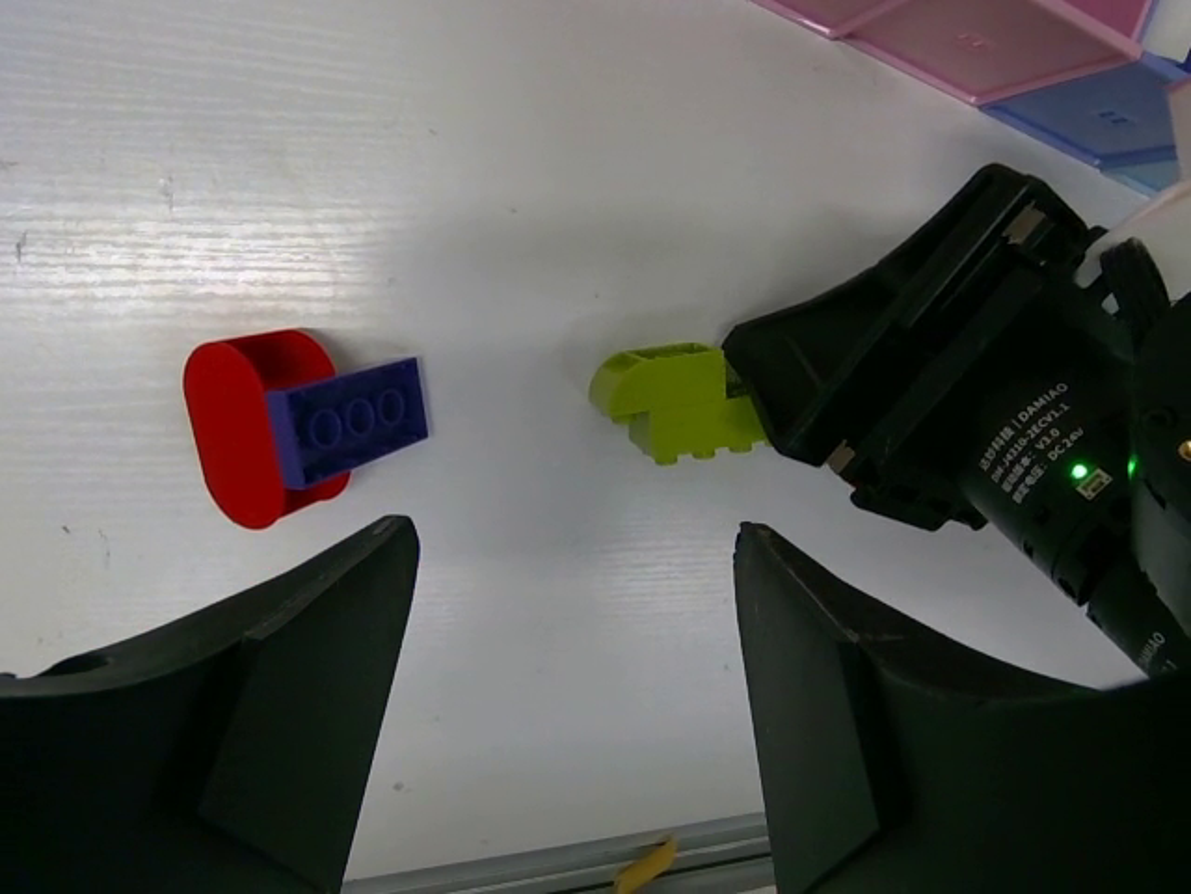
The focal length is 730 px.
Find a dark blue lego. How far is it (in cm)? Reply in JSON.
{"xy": [337, 423], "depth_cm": 24.2}
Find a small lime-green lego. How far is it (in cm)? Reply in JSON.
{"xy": [680, 401], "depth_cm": 27.8}
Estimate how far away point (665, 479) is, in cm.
31.7
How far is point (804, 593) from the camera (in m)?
0.101
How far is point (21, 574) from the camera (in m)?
0.263
